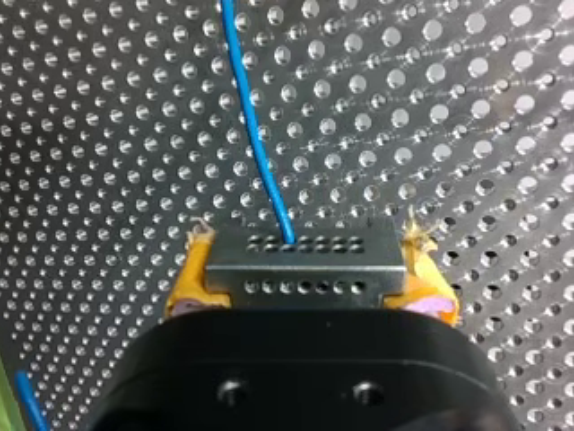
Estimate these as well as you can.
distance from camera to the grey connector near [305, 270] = 11.2 cm
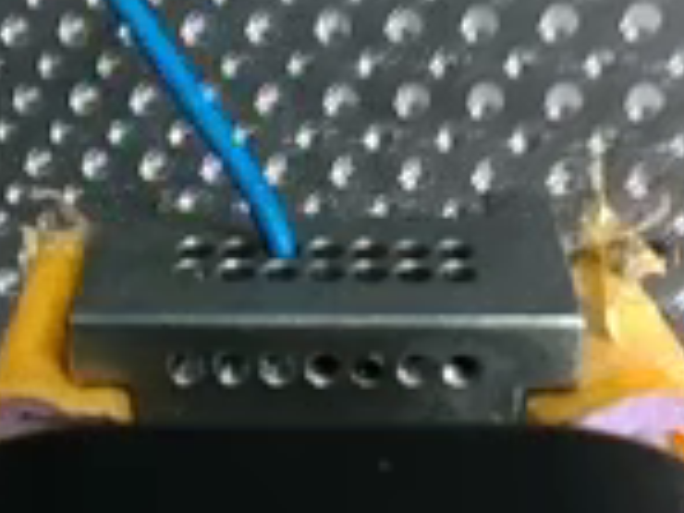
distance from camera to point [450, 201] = 36.5 cm
